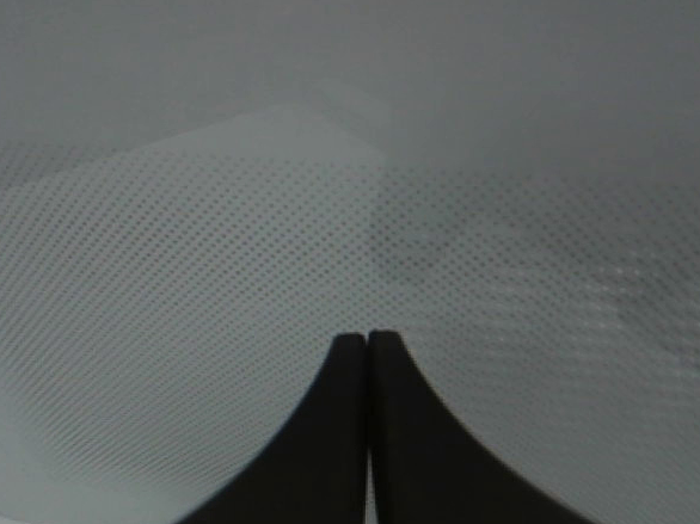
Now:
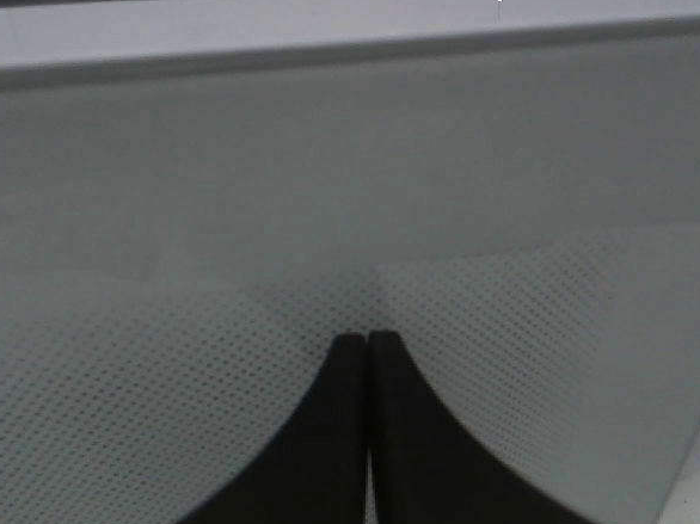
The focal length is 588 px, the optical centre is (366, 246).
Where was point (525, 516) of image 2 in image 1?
on the gripper
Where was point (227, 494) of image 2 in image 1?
on the gripper
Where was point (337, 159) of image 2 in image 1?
out of view
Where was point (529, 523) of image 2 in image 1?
on the gripper
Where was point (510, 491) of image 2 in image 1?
on the gripper
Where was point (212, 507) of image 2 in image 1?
on the gripper
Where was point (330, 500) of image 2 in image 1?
on the gripper
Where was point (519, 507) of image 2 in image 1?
on the gripper
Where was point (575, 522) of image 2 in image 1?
on the gripper
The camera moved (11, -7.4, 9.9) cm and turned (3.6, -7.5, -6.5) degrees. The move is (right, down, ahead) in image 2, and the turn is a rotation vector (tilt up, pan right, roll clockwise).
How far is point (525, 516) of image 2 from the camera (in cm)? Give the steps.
Same point in image 1: it moves with the camera, so can't triangulate
Depth ≈ 6.1 cm
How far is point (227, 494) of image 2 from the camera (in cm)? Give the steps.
Same point in image 1: it moves with the camera, so can't triangulate
Depth ≈ 6.8 cm
